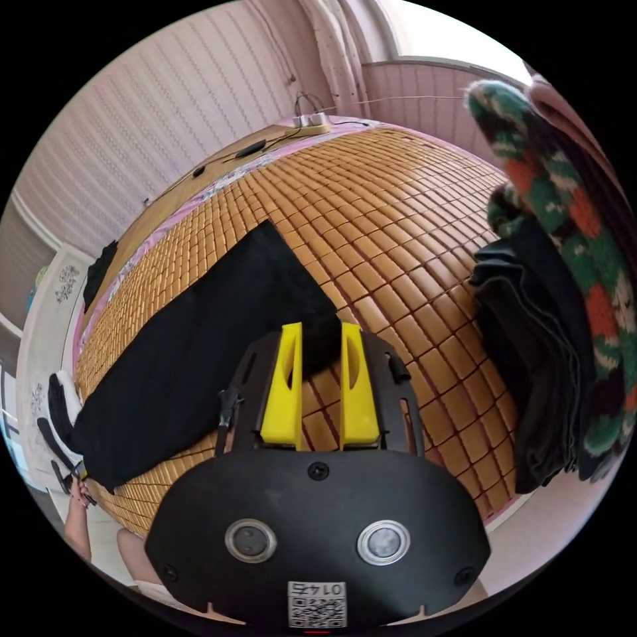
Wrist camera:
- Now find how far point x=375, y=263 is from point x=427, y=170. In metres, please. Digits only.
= 0.234
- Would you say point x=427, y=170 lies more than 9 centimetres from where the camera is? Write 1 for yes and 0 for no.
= 1
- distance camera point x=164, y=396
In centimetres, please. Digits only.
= 16.4
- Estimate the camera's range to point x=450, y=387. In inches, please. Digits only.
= 4.4
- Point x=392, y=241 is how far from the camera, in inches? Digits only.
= 6.6
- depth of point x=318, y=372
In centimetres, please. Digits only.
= 14.0
